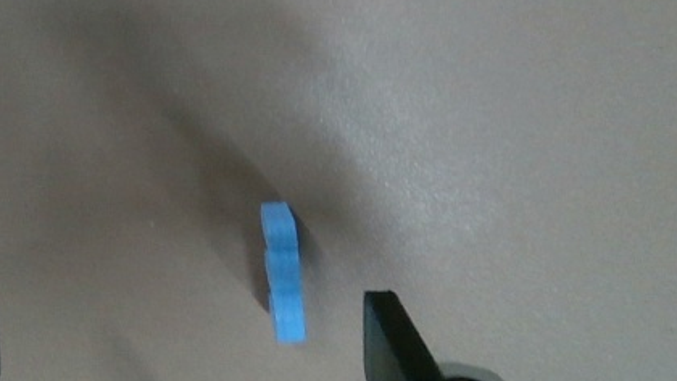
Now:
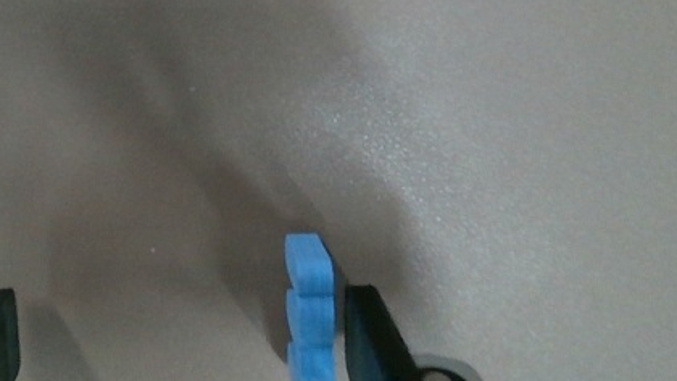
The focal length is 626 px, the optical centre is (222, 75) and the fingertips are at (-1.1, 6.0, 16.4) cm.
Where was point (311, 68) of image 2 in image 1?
[276, 63]
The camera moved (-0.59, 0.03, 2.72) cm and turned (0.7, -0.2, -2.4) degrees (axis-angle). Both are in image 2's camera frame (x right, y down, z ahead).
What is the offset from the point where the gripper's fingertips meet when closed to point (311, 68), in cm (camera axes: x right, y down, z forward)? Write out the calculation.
Same point in image 1: (276, 63)
Lens distortion: small
With the camera's turn undone = (276, 63) rotated by (-0.7, 0.2, 2.4) degrees = (278, 73)
Disparity in x = 278 - 311 = -33 px
Pixels from centre = 278 - 222 = 56 px
Depth = (focal length · move right - pixels from centre · move ahead) / disparity = (626 · (-0.59) - 56 · 2.72) / (-33) = (-369.34 - 152.32) / (-33) = -521.66 / (-33) = 15.8 cm
Right of the camera = (x - centre x) · depth / focal length = (311 - 222) · 15.8 / 626 = 2.2 cm
Down from the camera = (y - centre y) · depth / focal length = (68 - 75) · 15.8 / 626 = -0.2 cm
Offset = (right, down, depth) - fingertips = (2.2, -0.2, 15.8) - (-1.1, 6.0, 16.4) = (3.3, -6.2, -0.6) cm
Between the fingers? no
